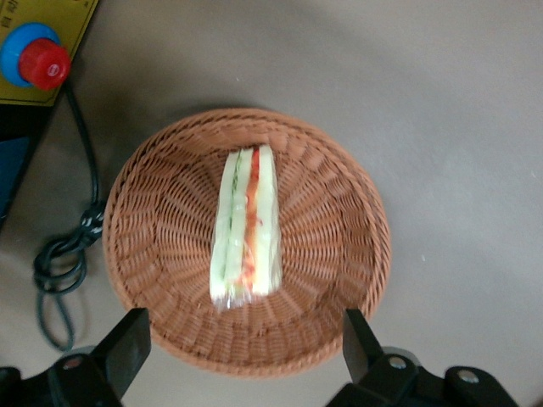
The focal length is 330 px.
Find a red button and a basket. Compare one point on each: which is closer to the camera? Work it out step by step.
Red button: pixel (44, 61), depth ≈ 27.2 cm
Basket: pixel (159, 222), depth ≈ 37.4 cm
Depths: 27.2 < 37.4
Closer: red button
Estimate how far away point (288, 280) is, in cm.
37.7
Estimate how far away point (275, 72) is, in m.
0.33
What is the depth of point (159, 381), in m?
0.45
